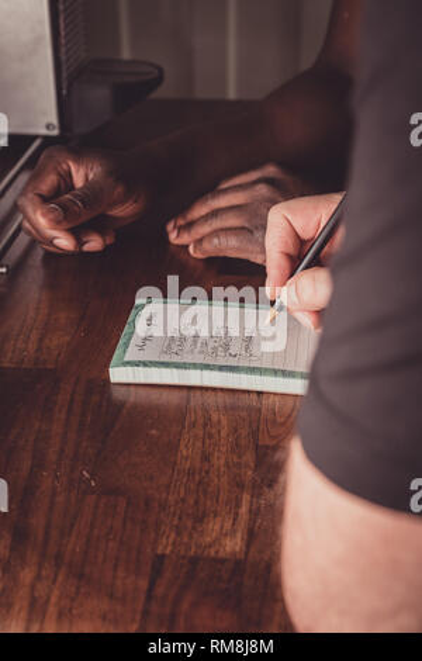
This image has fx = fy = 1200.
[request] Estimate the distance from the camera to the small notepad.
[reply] ~78.2 cm
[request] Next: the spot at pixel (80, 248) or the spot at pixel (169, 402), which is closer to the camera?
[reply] the spot at pixel (169, 402)
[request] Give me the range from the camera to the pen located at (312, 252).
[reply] ~82.5 cm
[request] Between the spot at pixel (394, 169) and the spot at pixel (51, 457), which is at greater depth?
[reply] the spot at pixel (51, 457)
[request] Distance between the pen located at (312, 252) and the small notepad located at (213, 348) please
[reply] ~10.4 cm
